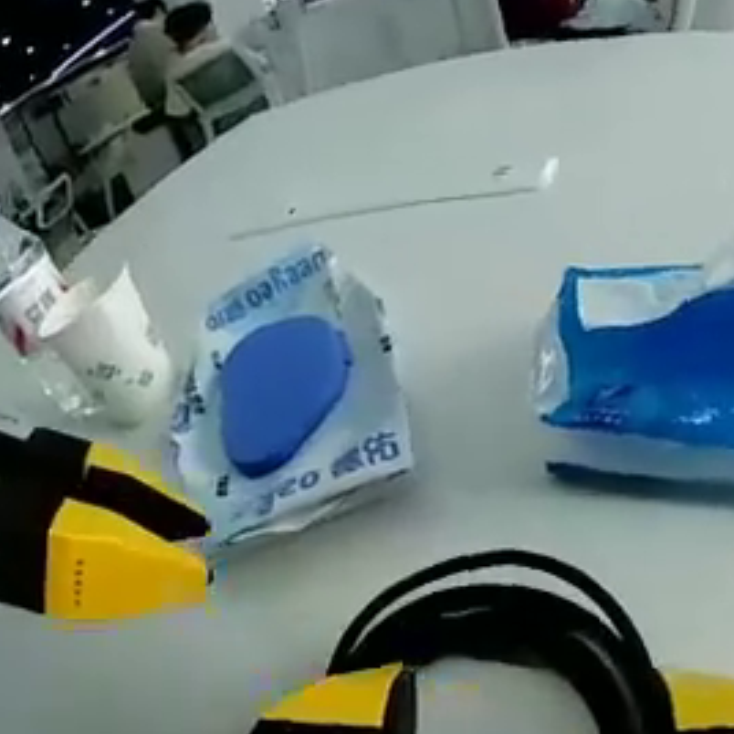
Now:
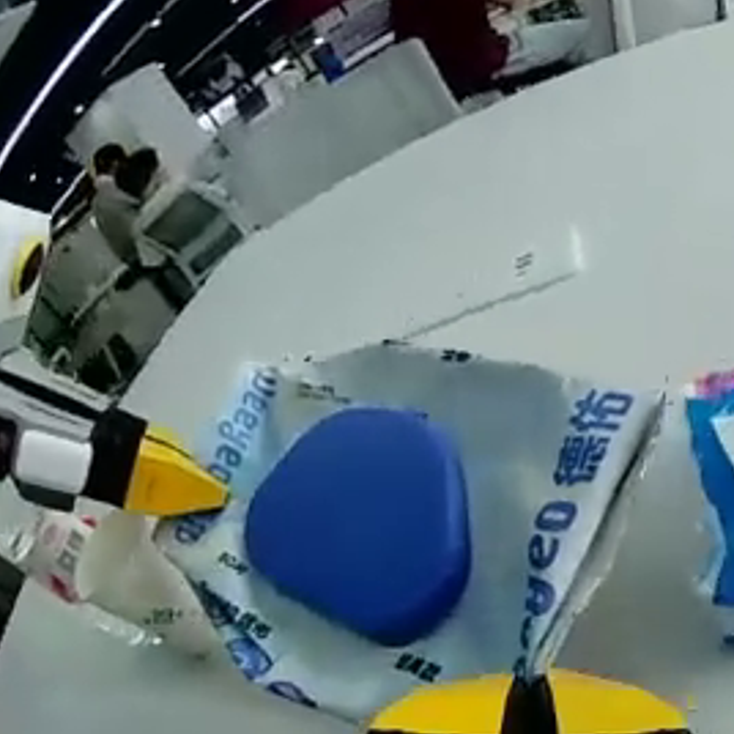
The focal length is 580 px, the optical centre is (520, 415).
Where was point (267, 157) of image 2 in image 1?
[314, 39]
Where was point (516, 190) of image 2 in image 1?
[523, 117]
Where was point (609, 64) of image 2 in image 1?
[658, 39]
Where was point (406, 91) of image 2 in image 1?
[464, 13]
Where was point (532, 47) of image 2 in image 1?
[599, 9]
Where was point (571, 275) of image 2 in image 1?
[535, 189]
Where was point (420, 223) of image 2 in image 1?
[431, 124]
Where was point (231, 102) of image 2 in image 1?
out of view
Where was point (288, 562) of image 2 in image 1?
moved
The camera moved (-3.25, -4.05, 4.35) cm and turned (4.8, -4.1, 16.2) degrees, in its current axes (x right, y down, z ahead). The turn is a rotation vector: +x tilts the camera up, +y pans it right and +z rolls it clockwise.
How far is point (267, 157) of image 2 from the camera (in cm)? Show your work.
In image 1: (314, 39)
Lens distortion: too large to triangulate
Depth ≈ 115.8 cm
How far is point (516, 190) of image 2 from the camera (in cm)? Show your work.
In image 1: (523, 117)
Lens distortion: too large to triangulate
Depth ≈ 52.2 cm
